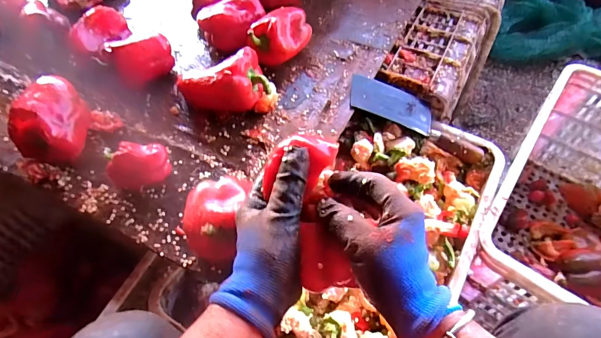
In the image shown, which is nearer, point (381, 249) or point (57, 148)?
point (381, 249)

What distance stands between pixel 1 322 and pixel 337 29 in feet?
2.548

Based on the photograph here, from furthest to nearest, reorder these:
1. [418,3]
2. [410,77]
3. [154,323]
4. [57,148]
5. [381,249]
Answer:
[418,3] > [410,77] > [57,148] > [154,323] > [381,249]

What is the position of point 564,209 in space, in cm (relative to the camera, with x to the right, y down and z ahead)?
(61.9, 9.5, 84.7)

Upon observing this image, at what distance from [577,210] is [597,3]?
3.045 feet

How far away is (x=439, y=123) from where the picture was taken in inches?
25.83

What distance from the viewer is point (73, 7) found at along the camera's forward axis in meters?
0.745

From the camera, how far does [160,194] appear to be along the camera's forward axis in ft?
1.635

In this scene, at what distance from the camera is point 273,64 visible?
2.056 feet

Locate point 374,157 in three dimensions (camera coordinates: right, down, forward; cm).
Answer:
(11.9, -1.8, 58.2)

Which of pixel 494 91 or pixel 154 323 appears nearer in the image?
pixel 154 323

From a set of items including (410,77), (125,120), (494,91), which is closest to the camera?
(125,120)

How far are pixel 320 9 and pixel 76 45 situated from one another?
0.456 metres

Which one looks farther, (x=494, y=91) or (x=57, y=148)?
(x=494, y=91)

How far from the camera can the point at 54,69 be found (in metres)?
0.666

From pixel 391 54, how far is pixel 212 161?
40.0 centimetres

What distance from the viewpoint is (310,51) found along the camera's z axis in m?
0.668

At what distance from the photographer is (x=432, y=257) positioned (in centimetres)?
51.0

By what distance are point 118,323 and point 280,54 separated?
0.460 meters

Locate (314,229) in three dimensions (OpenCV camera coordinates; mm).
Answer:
(13, 55, 334)

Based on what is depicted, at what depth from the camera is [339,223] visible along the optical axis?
0.312 m

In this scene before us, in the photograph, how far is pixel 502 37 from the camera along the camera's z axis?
1188mm

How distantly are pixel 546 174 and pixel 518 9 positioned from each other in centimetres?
59.7
